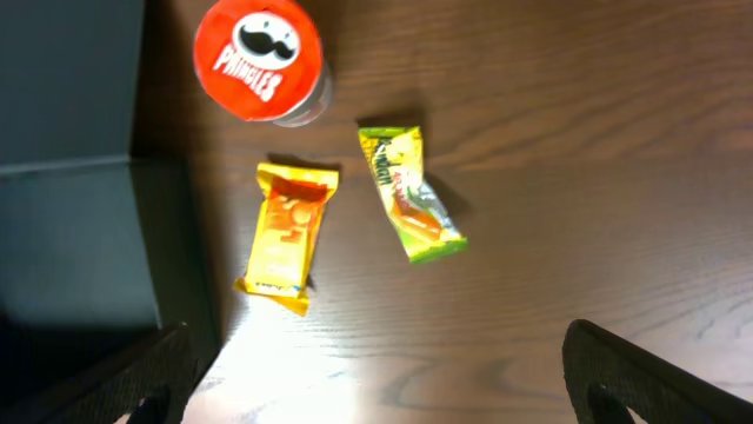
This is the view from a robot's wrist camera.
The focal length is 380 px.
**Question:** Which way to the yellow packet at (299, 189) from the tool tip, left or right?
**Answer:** left

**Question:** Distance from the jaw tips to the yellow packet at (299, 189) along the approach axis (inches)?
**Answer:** 8.6

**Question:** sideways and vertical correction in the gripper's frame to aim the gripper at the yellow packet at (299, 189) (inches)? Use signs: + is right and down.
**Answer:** [-2.4, 1.7]

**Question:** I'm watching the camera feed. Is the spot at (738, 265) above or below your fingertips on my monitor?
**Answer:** above

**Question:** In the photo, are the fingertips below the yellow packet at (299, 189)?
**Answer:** yes

